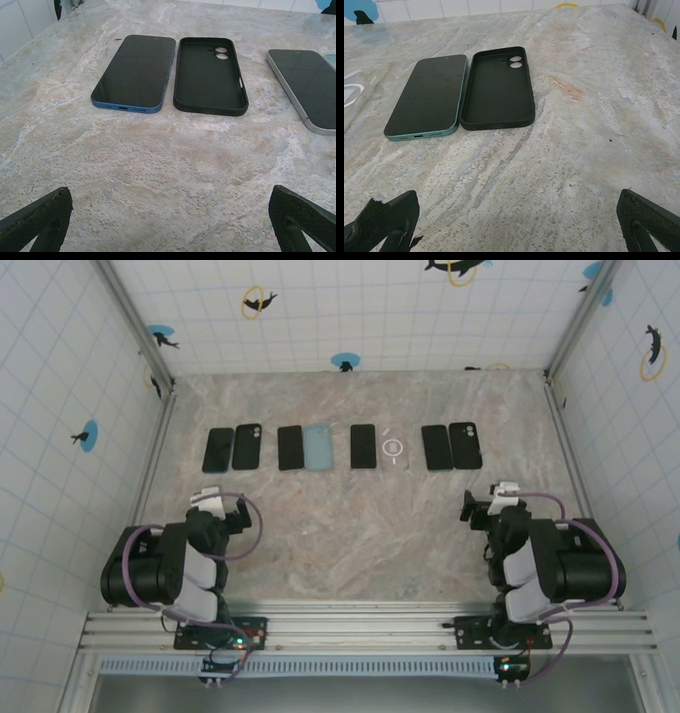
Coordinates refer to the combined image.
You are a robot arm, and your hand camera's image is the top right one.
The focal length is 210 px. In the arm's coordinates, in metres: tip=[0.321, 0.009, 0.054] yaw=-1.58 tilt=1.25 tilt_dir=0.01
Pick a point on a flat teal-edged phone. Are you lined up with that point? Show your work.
Flat teal-edged phone: at (428, 96)
Going straight down, the gripper lands at: (523, 236)
Gap right in the picture ≈ -0.099 m
Gap up in the picture ≈ 0.140 m
Picture right, in the arm's axes = (cos(yaw), sin(yaw)) = (cos(-1.58), sin(-1.58)) = (-0.009, -1.000)
Picture up, in the arm's axes = (-sin(yaw), cos(yaw)) = (1.000, -0.009)
Move = gap right × picture right + gap up × picture up = -0.099 × (-0.009, -1.000) + 0.140 × (1.000, -0.009) = (0.141, 0.098) m
Goal = tip + move = (0.321, 0.009) + (0.141, 0.098) = (0.462, 0.107) m
Distance to move = √(0.141² + 0.098²) = 0.172 m
Lined up (within 0.02 m)? 0.172 ≥ 0.02, so no
